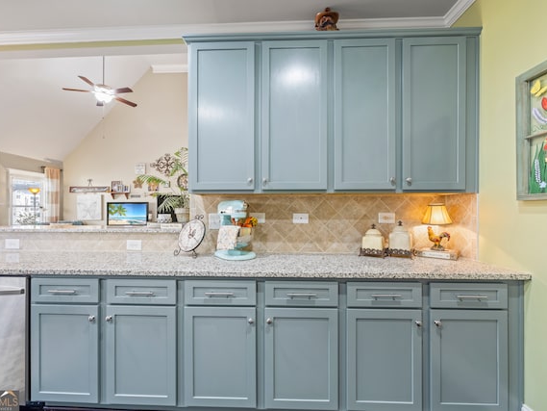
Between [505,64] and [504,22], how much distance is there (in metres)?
0.26

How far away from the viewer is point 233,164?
192cm

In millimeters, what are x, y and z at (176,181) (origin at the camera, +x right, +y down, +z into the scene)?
(-2283, -564, 6313)

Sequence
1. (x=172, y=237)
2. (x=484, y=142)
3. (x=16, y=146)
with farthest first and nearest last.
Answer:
(x=16, y=146) → (x=172, y=237) → (x=484, y=142)

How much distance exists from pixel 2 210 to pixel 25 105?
7.46 ft

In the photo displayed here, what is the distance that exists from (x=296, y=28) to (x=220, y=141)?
114 centimetres

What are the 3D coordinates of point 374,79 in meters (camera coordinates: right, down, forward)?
(0.69, -0.87, 1.90)

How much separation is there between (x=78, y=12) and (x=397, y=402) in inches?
136

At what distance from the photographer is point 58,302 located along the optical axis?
1622mm

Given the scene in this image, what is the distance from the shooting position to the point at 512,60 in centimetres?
166

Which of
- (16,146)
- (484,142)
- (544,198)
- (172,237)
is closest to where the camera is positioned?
(544,198)

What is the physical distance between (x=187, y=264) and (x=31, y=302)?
95 centimetres

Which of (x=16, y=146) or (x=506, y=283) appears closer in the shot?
(x=506, y=283)

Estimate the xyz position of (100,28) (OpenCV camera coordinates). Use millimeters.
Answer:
(-1440, -1469, 2219)

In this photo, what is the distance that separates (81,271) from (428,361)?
2116 millimetres

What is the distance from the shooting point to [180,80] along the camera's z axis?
6.33 metres

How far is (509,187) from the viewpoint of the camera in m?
1.68

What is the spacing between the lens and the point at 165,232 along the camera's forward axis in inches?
87.6

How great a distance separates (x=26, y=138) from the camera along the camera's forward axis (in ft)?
17.7

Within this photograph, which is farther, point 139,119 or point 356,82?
point 139,119

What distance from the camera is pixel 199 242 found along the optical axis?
201 centimetres

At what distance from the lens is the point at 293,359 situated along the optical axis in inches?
63.6

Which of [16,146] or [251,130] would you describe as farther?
[16,146]
